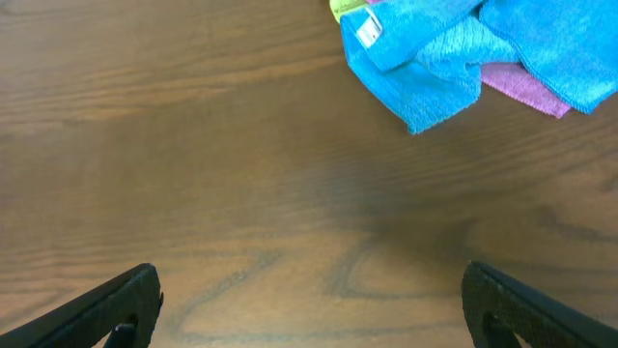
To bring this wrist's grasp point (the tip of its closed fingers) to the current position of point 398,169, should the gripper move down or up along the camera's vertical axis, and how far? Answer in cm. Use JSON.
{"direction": "up", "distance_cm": 3.7}

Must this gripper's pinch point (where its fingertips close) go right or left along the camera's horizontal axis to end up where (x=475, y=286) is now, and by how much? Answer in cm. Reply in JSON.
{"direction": "right", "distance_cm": 4.7}

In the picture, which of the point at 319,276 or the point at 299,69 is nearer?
the point at 319,276

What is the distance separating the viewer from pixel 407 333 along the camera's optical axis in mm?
228

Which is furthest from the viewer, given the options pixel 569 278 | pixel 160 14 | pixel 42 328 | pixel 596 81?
pixel 160 14

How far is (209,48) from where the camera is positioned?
365mm

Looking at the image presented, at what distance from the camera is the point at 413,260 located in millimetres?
245

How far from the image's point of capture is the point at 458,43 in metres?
0.266

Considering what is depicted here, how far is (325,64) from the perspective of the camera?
0.331 m

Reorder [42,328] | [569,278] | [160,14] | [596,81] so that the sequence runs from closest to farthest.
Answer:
[42,328] → [569,278] → [596,81] → [160,14]

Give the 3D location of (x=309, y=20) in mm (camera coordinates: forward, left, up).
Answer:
(358, -4, 174)

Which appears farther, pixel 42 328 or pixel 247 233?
pixel 247 233

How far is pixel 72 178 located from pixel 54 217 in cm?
4.2

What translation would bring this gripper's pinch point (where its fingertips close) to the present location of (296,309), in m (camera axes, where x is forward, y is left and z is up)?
(0.150, 0.007, -0.072)

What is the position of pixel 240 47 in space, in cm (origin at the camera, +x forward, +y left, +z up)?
(35.8, 7.5, 14.3)

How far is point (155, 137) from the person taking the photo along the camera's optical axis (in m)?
0.328

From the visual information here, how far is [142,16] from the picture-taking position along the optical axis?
15.94 inches

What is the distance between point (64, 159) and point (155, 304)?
32.6cm

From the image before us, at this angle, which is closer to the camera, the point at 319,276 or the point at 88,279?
the point at 319,276

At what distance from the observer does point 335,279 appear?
24.9cm

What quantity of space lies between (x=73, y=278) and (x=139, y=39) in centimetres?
28.4

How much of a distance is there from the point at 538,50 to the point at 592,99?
6.1cm

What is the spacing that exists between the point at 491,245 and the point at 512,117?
0.390 ft

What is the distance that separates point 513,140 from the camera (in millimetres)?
269

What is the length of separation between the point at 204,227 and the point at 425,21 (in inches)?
10.66

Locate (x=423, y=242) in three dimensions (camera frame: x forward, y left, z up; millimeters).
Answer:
(249, -94, -55)

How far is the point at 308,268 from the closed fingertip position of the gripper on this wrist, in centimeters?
16.6
